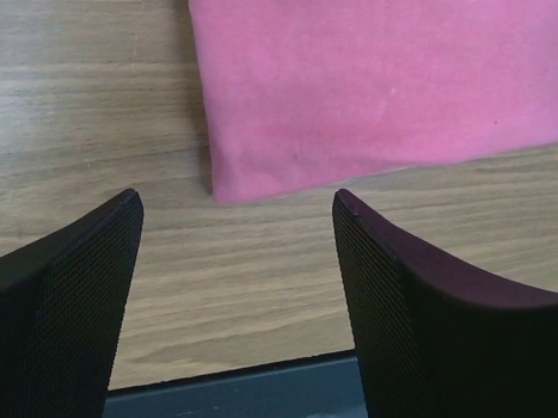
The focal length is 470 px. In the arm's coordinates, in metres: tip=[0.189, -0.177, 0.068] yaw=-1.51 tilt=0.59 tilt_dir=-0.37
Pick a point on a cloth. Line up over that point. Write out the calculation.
Cloth: at (400, 8)
Going straight down, the gripper lands at: (203, 143)
Offset right in the image ~ 0.088 m
Offset up in the image ~ 0.055 m
Image right, in the arm's axes = (cos(yaw), sin(yaw)) = (cos(-1.51), sin(-1.51)) = (0.061, -0.998)
Image up, in the arm's axes = (-sin(yaw), cos(yaw)) = (0.998, 0.061)
Move = offset right * image right + offset up * image up = 0.088 * (0.061, -0.998) + 0.055 * (0.998, 0.061) = (0.060, -0.084) m
Goal = tip + move = (0.189, -0.177) + (0.060, -0.084) = (0.249, -0.261) m
Length of the move = sqrt(0.060**2 + (-0.084)**2) = 0.103 m
Lined up already (within 0.02 m)? 0.103 >= 0.02, so no
